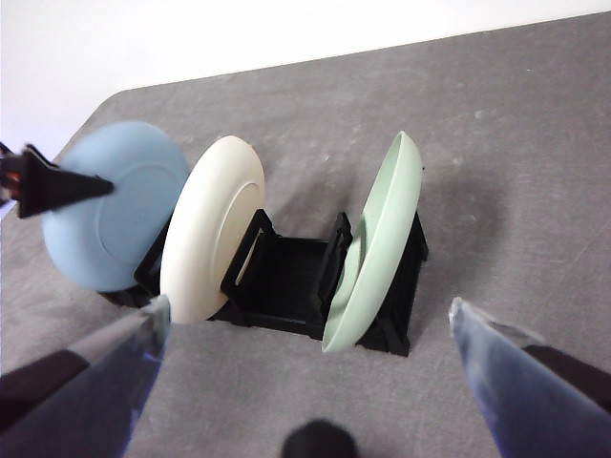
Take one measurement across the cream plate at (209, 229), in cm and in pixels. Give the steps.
Physical size ~ 17.6 cm
Edge pixels: (175, 323), (243, 141)
Size in the image = sqrt((243 - 175)**2 + (323 - 141)**2) = 194 px
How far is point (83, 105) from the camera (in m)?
1.105
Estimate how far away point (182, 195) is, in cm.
34.3
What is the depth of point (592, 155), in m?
0.461
